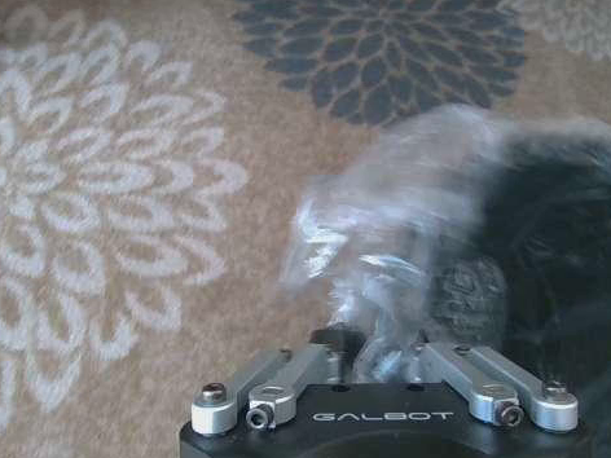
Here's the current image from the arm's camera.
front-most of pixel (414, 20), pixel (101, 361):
pixel (101, 361)
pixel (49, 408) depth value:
39.4 centimeters
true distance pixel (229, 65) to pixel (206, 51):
3.3 centimeters
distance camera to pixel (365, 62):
60.0 centimeters
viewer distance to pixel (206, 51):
58.0 centimeters
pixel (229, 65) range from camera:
57.3 centimeters
